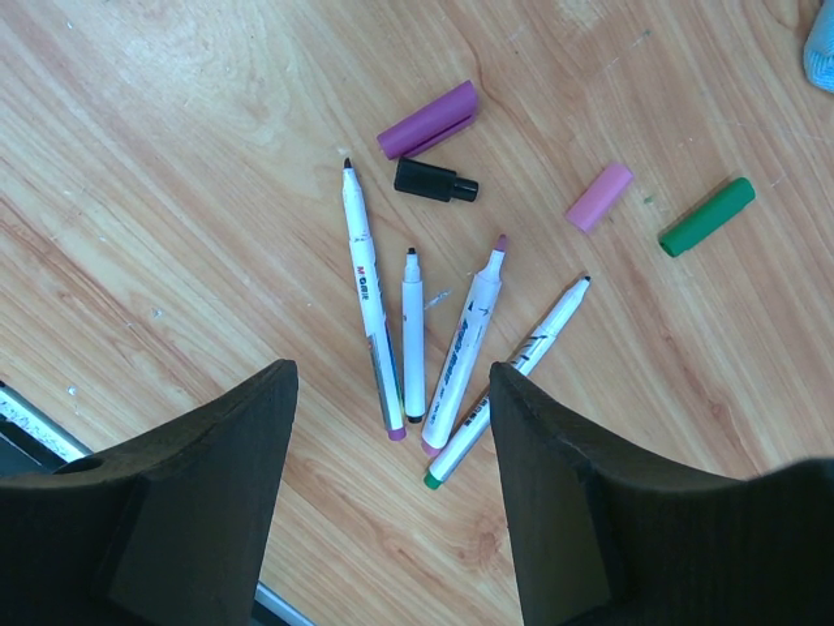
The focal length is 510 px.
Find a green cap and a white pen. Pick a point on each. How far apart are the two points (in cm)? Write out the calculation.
Green cap: pixel (725, 205), depth ≈ 21.7 cm
White pen: pixel (362, 254), depth ≈ 21.3 cm
Difference in the image plane ≈ 15.8 cm
Depth difference = 21.7 - 21.3 = 0.4 cm
Distance = sqrt(difference in the image plane^2 + depth difference^2) = sqrt(15.8^2 + 0.4^2) = 15.8 cm
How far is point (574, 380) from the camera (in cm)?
25.3
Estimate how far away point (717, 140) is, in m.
0.217
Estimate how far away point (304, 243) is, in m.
0.219
